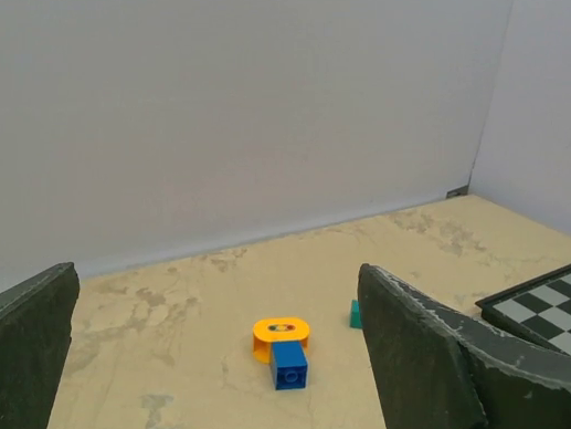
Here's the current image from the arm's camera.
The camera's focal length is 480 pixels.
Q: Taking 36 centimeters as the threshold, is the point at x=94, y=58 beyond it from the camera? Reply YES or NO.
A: YES
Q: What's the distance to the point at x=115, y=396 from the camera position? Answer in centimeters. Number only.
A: 46.5
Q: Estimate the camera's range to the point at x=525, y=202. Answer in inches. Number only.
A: 37.6
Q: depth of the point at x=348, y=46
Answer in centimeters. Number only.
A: 74.7
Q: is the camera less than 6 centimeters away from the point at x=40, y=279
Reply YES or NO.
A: NO
